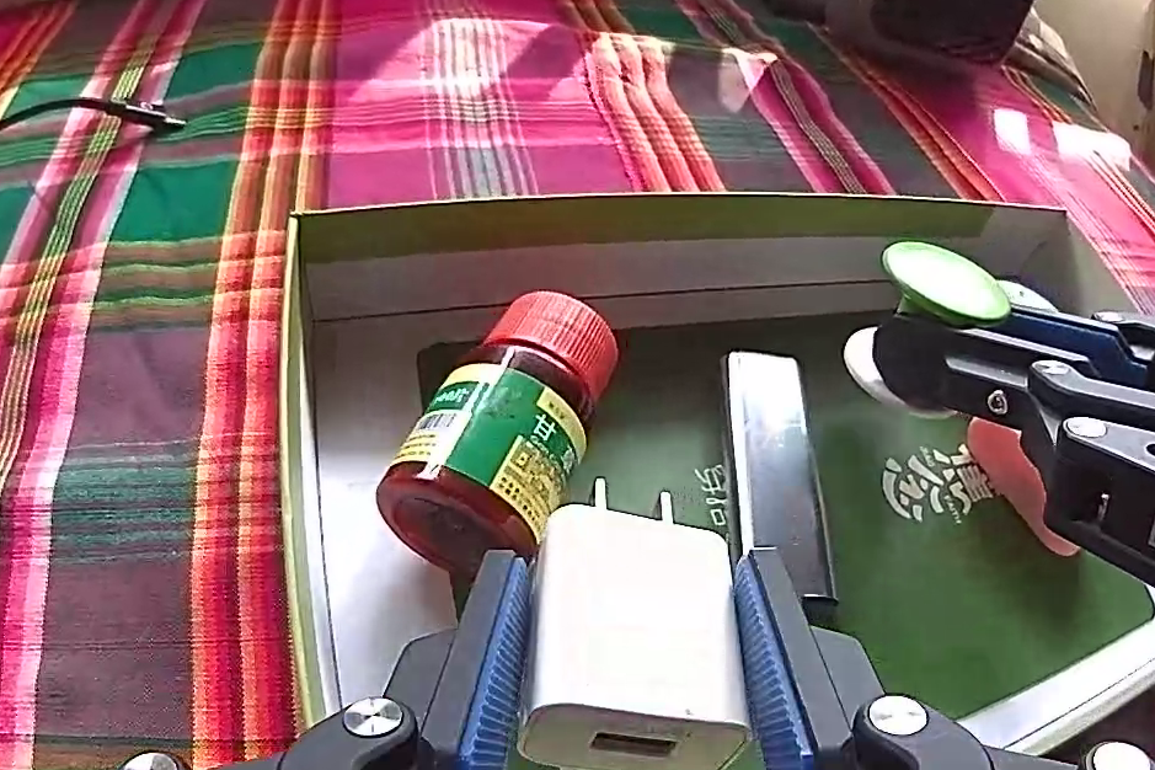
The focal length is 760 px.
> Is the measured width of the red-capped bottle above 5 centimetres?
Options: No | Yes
No
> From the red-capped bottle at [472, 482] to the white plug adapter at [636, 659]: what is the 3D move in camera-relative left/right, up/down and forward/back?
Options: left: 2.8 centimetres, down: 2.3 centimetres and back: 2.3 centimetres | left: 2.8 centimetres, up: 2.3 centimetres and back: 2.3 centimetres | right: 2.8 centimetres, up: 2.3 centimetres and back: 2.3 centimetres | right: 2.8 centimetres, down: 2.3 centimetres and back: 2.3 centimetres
right: 2.8 centimetres, down: 2.3 centimetres and back: 2.3 centimetres
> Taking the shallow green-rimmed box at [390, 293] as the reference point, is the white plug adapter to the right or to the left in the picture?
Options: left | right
right
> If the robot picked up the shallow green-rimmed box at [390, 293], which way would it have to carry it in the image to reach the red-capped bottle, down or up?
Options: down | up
down
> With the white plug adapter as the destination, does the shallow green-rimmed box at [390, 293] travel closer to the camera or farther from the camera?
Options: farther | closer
closer
